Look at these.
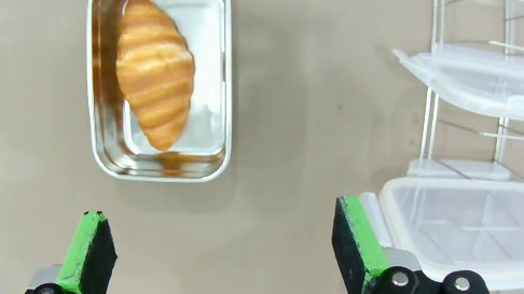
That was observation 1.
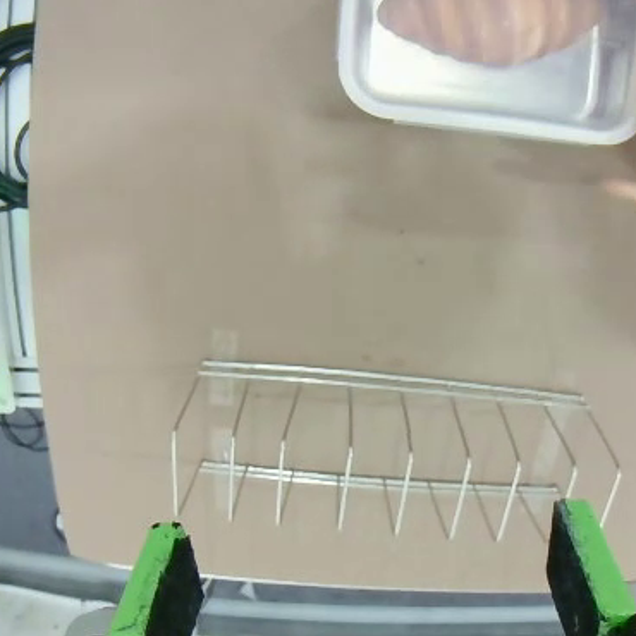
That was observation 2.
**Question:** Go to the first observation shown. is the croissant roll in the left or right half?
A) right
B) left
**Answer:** B) left

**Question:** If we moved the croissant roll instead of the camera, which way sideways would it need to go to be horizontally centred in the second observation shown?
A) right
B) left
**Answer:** B) left

